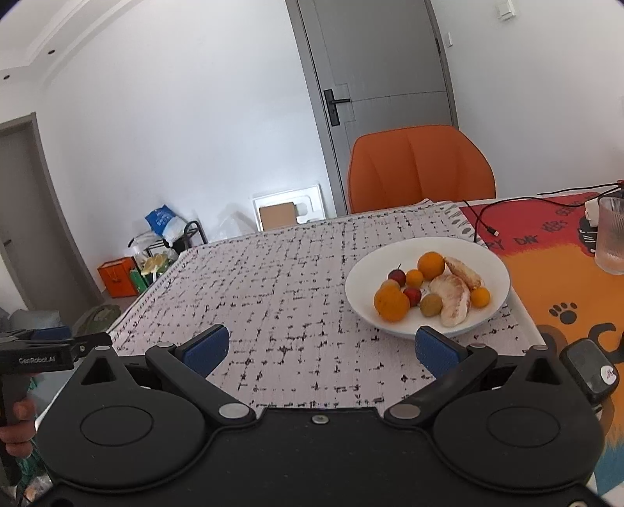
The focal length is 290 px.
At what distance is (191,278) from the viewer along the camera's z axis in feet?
1.85

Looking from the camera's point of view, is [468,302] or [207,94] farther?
[207,94]

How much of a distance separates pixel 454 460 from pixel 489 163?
5.148 ft

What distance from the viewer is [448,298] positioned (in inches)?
12.36

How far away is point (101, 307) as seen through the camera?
2149 millimetres

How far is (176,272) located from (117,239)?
2.15 metres

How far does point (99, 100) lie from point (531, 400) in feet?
8.92

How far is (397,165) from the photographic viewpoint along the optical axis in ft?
2.78

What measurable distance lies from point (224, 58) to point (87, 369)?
2005mm

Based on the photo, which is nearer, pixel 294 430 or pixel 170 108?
pixel 294 430

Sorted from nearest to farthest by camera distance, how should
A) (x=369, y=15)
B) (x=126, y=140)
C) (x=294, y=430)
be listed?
1. (x=294, y=430)
2. (x=369, y=15)
3. (x=126, y=140)

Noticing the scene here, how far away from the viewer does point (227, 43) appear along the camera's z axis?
1421 millimetres

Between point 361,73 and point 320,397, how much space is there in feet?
5.74

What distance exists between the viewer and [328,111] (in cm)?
160.4

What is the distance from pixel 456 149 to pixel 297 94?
3.810ft

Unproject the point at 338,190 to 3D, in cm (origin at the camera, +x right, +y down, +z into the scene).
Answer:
(10.9, -43.1, 183.6)

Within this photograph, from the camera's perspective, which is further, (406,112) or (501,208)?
(406,112)

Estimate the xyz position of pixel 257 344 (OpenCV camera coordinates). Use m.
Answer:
(-0.081, 0.109, 0.352)

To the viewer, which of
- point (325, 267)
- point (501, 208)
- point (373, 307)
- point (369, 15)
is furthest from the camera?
point (369, 15)

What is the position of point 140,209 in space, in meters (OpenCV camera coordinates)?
(-1.460, -0.389, 2.008)

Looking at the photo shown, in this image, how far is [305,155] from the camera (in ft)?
5.78

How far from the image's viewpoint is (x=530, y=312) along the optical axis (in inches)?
11.19

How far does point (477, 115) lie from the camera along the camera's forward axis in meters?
1.24
